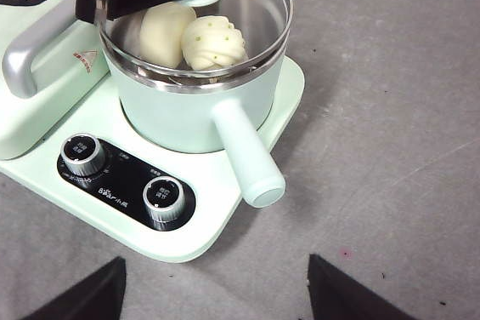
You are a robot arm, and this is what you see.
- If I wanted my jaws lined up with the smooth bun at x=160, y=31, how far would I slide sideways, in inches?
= 1.9 to the left
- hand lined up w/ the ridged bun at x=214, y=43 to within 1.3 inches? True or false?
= False
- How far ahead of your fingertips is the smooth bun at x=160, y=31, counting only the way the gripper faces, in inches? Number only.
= 9.9
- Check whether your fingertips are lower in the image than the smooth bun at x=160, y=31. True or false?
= True
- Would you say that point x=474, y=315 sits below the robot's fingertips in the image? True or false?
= True
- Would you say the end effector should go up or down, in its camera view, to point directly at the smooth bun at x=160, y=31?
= up
